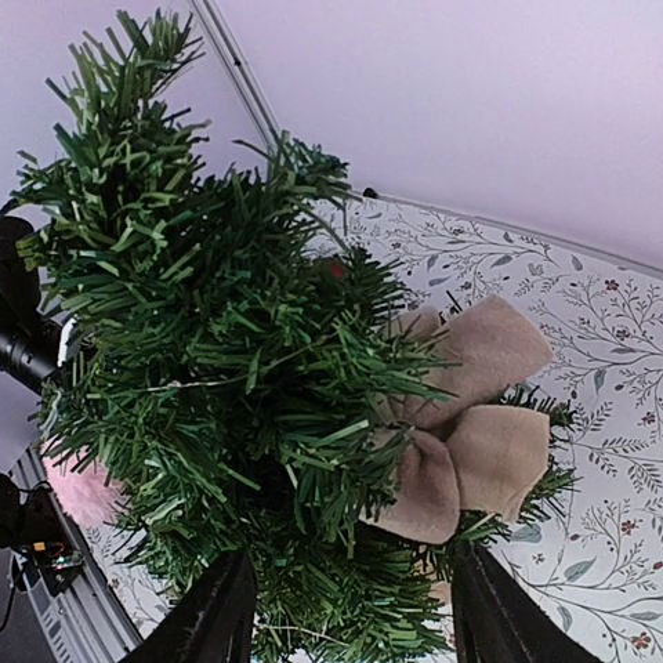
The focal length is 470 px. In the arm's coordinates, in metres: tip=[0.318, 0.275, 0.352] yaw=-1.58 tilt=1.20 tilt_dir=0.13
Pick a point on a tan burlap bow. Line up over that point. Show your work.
Tan burlap bow: pixel (475, 456)
Spot straight below the gripper: (421, 607)
Offset right in the picture ~ 0.028 m
Offset up in the picture ~ 0.049 m
Picture right, in the arm's axes = (cos(yaw), sin(yaw)) = (cos(-1.58), sin(-1.58)) = (-0.009, -1.000)
Picture up, in the arm's axes = (-sin(yaw), cos(yaw)) = (1.000, -0.009)
Move = offset right * picture right + offset up * picture up = 0.028 * (-0.009, -1.000) + 0.049 * (1.000, -0.009) = (0.049, -0.028) m
New position = tip + move = (0.318, 0.275) + (0.049, -0.028) = (0.367, 0.247) m
Distance to move = sqrt(0.049**2 + (-0.028)**2) = 0.056 m
Lined up before the move (within 0.02 m)? 0.056 >= 0.02, so no
